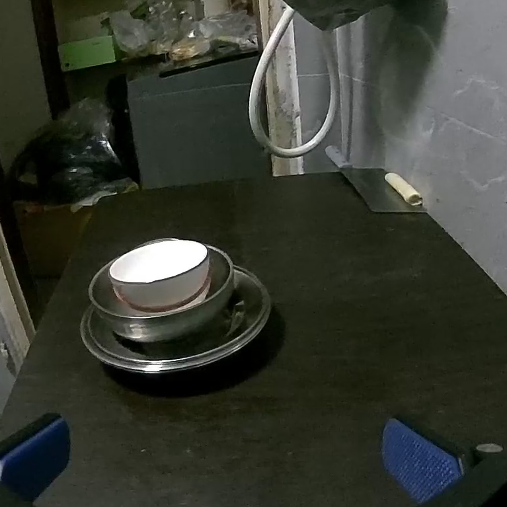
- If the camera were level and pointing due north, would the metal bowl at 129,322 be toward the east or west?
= west
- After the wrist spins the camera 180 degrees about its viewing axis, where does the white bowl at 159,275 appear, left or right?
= right
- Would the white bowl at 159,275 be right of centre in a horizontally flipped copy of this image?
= yes
